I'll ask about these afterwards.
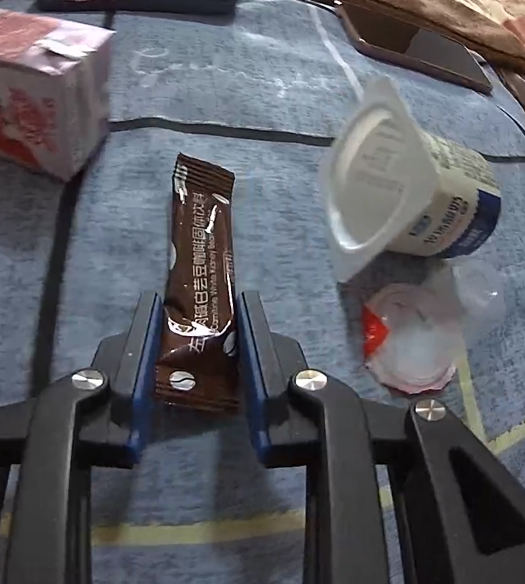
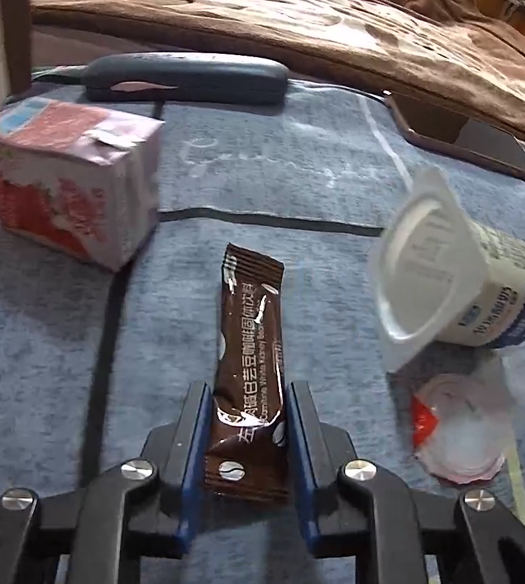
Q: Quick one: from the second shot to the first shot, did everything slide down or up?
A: Up.
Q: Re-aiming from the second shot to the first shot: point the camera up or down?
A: Down.
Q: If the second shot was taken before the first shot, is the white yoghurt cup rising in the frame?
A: Yes.
